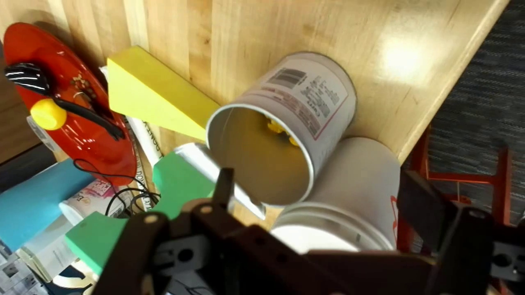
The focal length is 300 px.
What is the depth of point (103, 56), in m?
0.357
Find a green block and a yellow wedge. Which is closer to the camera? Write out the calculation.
Green block: pixel (180, 184), depth ≈ 35.4 cm
Yellow wedge: pixel (160, 96), depth ≈ 28.1 cm
Compare the depths: 28.1 < 35.4
Answer: yellow wedge
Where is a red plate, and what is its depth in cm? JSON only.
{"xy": [102, 156], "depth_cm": 48.7}
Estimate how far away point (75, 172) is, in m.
0.527
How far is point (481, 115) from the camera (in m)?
1.124
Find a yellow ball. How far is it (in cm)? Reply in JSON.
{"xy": [48, 113], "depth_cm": 45.3}
